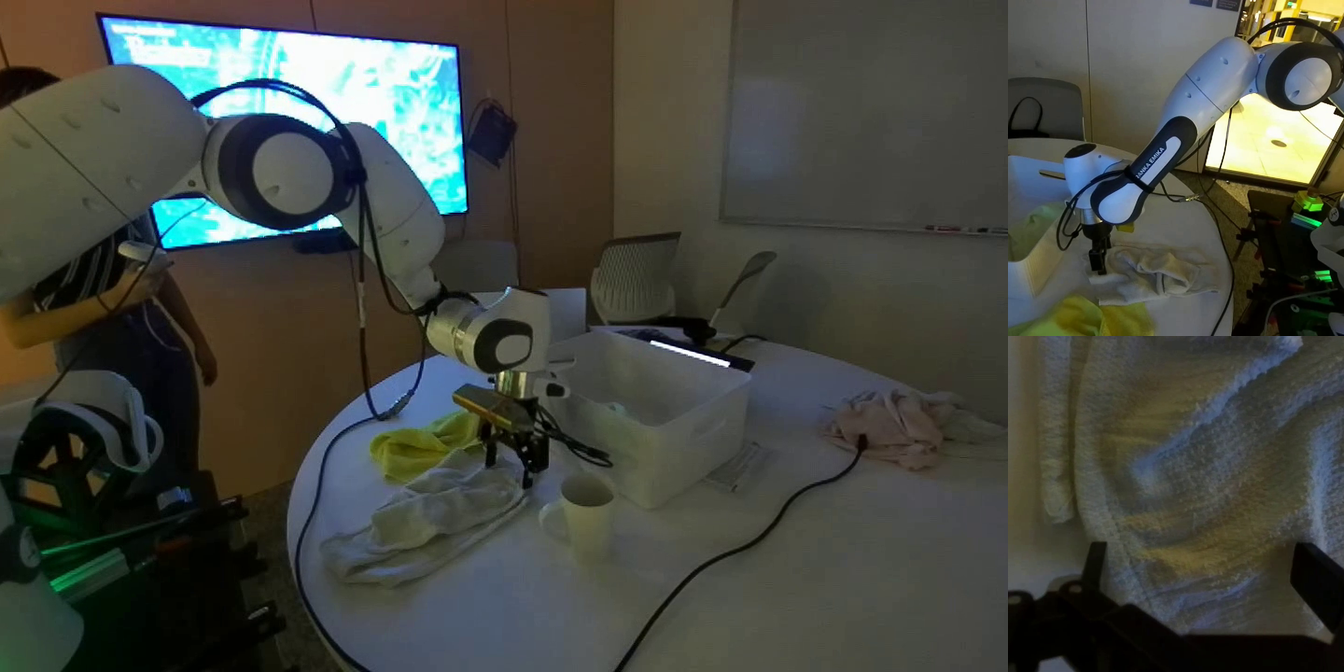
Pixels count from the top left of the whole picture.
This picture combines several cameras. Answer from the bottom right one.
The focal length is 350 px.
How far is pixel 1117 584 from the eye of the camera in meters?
0.168

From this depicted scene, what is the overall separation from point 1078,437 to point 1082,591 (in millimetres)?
74

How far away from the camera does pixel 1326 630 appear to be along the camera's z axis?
0.193 meters

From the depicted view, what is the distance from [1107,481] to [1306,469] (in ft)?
0.301

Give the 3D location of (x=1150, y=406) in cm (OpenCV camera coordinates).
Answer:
(-1.1, -4.3, 15.1)

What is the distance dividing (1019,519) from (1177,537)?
2.98 inches

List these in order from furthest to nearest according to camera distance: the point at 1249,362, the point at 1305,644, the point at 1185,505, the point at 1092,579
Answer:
the point at 1185,505 → the point at 1249,362 → the point at 1092,579 → the point at 1305,644

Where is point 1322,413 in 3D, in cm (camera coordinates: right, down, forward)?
(6.4, -4.0, 16.1)

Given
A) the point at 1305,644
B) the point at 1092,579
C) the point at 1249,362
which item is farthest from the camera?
the point at 1249,362

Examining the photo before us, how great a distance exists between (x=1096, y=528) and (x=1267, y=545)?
80 millimetres

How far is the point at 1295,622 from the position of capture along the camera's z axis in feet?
0.602

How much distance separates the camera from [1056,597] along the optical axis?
10.9 centimetres

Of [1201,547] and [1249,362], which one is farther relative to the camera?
[1201,547]

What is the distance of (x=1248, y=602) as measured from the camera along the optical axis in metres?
0.179

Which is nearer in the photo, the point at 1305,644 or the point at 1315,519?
the point at 1305,644

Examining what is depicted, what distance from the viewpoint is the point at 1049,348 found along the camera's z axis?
0.484 feet

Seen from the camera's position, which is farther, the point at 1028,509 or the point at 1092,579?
the point at 1028,509

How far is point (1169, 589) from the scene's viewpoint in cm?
17.3

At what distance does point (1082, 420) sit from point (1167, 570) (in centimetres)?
8.1

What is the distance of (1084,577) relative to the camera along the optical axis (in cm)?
12.2

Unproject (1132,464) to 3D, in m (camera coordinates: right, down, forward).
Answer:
(-0.019, -0.018, 0.153)

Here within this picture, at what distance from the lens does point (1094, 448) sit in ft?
0.509

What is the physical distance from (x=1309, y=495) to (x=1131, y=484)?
81 millimetres
